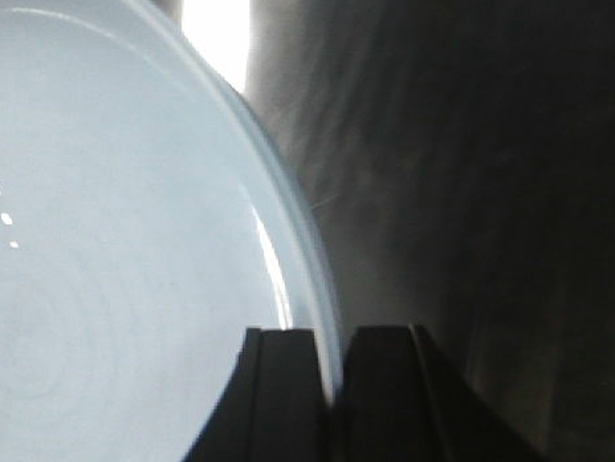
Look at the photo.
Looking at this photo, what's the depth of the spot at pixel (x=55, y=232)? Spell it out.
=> Sixteen centimetres
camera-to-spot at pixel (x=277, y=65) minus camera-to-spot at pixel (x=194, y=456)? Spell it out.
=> Seventeen centimetres
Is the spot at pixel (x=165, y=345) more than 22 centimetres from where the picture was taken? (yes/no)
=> No
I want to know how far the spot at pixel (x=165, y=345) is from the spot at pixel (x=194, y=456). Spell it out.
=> Eight centimetres
